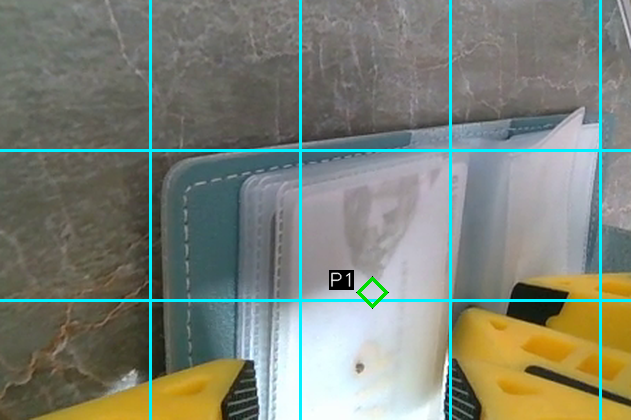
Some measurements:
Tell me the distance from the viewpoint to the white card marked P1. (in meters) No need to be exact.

0.11 m.

